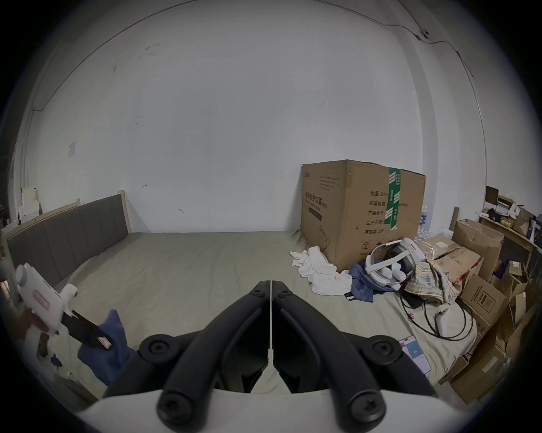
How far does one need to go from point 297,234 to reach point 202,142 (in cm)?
95.5

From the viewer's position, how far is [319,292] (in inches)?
21.10

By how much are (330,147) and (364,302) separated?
3.442ft

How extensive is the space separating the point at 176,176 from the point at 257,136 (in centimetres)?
66.5

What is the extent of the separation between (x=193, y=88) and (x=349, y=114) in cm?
122.7

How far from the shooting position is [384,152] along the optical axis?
112.6 centimetres

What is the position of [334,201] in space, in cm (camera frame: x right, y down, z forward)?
(27.1, -6.4, 64.4)

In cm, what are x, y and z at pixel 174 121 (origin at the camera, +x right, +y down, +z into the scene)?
(-72.0, -72.0, 92.5)

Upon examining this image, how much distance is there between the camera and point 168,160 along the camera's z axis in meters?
1.006

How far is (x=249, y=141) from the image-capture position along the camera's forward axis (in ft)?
3.392

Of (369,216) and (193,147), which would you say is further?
(193,147)

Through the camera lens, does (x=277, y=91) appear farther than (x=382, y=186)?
Yes

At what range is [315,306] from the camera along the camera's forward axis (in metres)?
0.475

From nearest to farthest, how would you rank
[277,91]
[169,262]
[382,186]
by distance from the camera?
[382,186], [169,262], [277,91]

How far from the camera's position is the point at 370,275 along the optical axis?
526mm

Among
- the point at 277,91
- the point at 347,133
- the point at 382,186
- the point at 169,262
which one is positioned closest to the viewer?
the point at 382,186

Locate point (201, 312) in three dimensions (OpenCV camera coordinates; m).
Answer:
(-0.227, 0.315, 0.438)

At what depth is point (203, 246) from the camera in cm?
91.6

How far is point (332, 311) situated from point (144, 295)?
0.698 m

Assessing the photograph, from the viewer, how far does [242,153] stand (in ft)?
3.455

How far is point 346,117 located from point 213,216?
1.297 m

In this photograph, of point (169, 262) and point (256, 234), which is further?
point (256, 234)

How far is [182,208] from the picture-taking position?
1.117 meters
